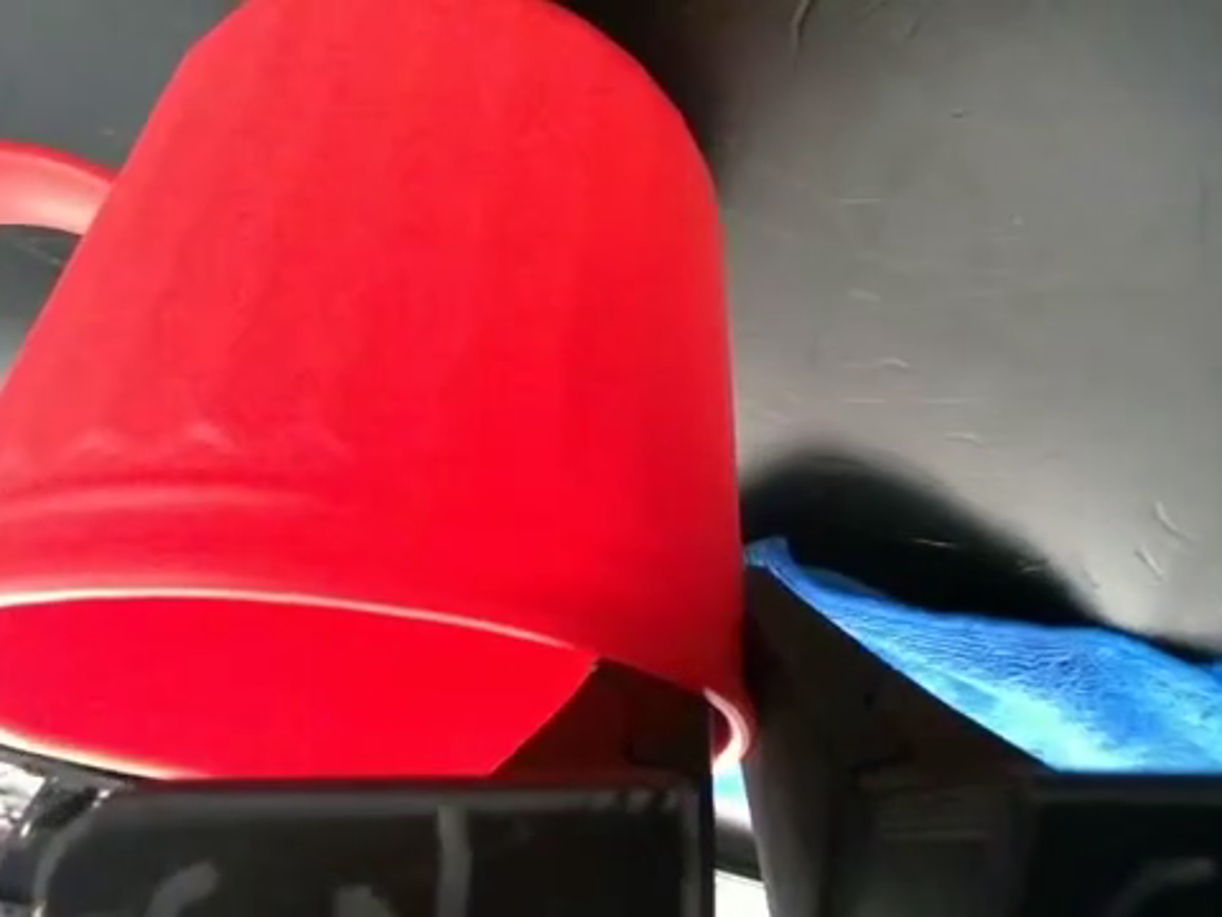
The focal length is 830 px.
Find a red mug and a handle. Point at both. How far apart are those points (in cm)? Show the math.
Red mug: pixel (339, 500), depth ≈ 6.1 cm
Handle: pixel (29, 194), depth ≈ 12.2 cm
Difference across the image ≈ 8.2 cm
Depth difference = 12.2 - 6.1 = 6.1 cm
Distance = sqrt(difference across the image^2 + depth difference^2) = sqrt(8.2^2 + 6.1^2) = 10.2 cm
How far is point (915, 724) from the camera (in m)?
0.065
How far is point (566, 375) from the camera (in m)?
0.075
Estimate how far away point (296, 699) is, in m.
0.117
